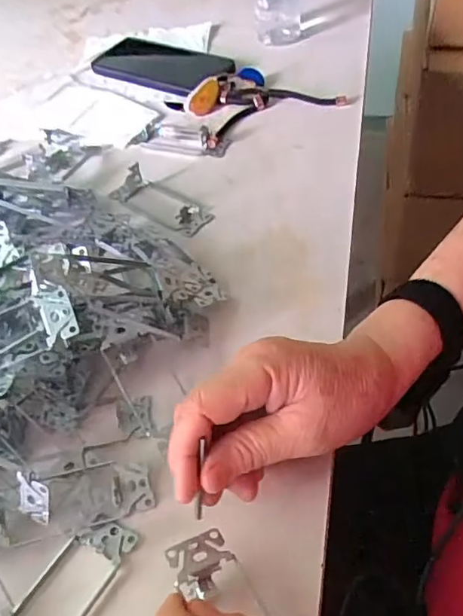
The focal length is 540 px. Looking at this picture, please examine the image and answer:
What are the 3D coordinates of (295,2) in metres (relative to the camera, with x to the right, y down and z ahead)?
(0.079, -0.364, 0.697)

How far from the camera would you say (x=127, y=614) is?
29.1 cm

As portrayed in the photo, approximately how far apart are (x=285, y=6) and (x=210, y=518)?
61.8 cm

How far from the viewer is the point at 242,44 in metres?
0.696

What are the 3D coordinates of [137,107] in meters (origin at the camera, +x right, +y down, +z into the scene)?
(-0.100, -0.215, 0.629)

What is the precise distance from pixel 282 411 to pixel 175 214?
0.264 meters

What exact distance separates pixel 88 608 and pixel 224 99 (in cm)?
50.4

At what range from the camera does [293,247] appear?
467 mm

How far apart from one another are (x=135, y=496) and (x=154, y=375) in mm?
90

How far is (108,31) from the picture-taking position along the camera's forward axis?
0.756 m

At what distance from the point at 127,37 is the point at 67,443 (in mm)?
547

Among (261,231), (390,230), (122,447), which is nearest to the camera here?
(122,447)

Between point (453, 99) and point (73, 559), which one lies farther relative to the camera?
point (453, 99)

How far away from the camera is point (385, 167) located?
1235 millimetres

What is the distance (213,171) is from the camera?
540 mm

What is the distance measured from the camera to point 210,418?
27.8cm

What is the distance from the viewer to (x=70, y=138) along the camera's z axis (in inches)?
23.70

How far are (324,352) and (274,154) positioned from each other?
1.023ft

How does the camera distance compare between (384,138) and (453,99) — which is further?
(384,138)

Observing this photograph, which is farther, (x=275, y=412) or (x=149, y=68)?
(x=149, y=68)

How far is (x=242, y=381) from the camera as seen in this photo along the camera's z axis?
0.284 metres

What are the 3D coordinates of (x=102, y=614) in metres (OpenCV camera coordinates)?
(-0.071, 0.171, 0.291)

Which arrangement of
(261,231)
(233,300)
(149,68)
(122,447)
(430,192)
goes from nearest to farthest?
(122,447) → (233,300) → (261,231) → (149,68) → (430,192)
